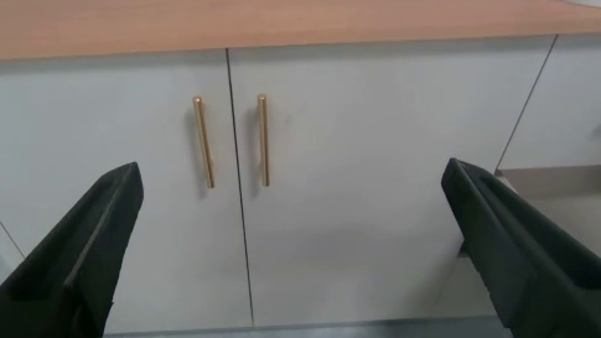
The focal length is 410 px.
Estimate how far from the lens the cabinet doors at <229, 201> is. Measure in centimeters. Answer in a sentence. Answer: The cabinet doors at <229, 201> has a depth from the camera of 62.3 cm.
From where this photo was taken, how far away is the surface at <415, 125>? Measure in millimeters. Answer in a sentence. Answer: The distance between the lens and the surface at <415, 125> is 574 mm.
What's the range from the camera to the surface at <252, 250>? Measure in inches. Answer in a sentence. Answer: The camera sees the surface at <252, 250> at a depth of 27.9 in.
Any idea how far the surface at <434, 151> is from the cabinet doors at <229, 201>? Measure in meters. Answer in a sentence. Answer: Measured point to point, the surface at <434, 151> and the cabinet doors at <229, 201> are 0.314 m apart.
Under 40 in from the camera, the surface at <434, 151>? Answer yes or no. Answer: Yes
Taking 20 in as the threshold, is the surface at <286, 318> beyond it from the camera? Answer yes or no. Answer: Yes
